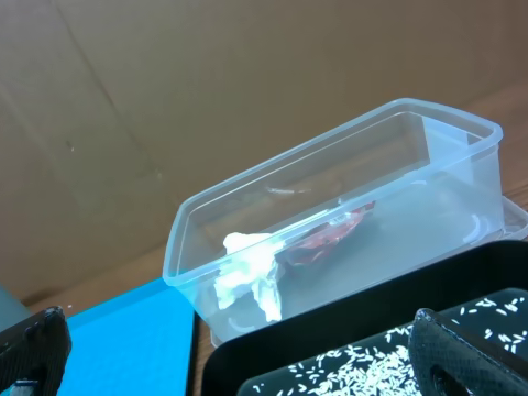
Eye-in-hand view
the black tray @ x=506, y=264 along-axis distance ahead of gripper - 14.8 centimeters.
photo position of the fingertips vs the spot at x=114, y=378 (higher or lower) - Higher.
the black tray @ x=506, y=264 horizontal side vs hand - Right.
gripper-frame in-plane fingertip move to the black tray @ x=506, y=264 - 19.9 centimeters to the right and 8.4 centimeters down.
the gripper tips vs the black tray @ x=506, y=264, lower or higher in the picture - Lower.
